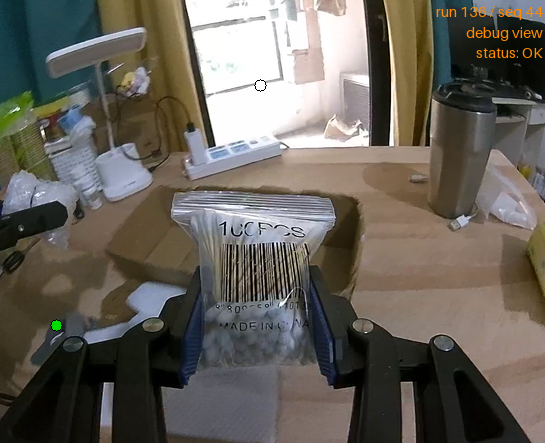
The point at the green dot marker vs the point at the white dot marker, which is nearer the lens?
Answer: The point at the green dot marker
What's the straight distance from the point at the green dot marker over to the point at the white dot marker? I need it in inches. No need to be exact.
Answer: 94 in
